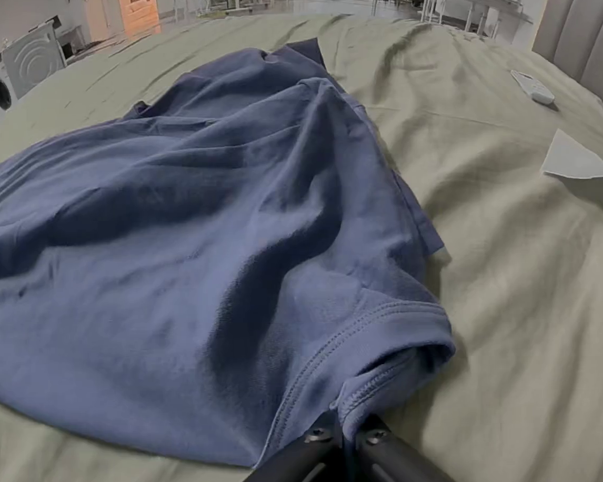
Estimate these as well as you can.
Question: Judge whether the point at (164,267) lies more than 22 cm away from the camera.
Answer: no

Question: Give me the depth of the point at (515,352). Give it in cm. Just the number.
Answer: 11.2

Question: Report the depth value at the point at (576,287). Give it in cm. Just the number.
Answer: 13.1

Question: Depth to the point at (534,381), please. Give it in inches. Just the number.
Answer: 4.0

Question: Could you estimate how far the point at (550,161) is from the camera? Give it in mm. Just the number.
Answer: 218

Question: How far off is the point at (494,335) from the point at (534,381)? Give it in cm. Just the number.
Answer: 3.2

